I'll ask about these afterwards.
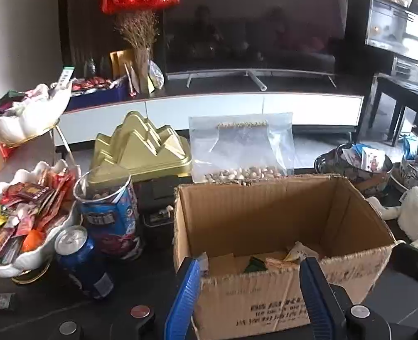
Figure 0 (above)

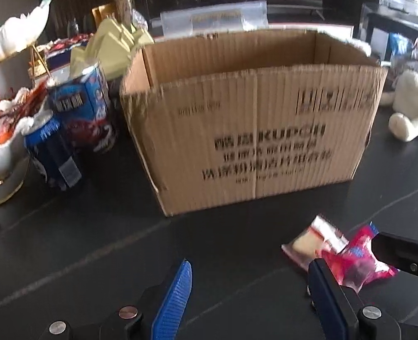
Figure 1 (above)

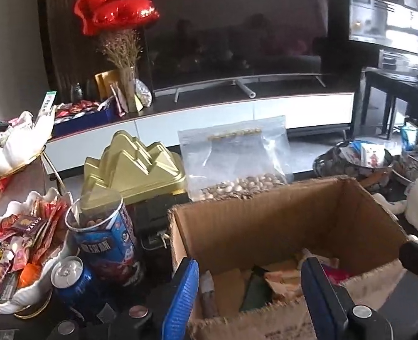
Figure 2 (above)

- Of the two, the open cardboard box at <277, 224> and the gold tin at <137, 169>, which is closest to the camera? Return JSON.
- {"estimate": "open cardboard box"}
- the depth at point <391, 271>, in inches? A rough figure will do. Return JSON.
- {"estimate_in": 7}
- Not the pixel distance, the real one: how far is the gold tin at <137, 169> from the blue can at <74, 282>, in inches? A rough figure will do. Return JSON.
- {"estimate_in": 9}
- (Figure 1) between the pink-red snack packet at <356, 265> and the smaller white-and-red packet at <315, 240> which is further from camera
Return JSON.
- {"estimate": "smaller white-and-red packet"}
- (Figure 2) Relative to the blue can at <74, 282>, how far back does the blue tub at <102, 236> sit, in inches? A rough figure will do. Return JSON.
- {"estimate_in": 2}
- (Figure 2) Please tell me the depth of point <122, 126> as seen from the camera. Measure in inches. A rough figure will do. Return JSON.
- {"estimate_in": 52}
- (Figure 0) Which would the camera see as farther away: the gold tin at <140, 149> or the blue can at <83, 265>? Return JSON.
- {"estimate": "gold tin"}
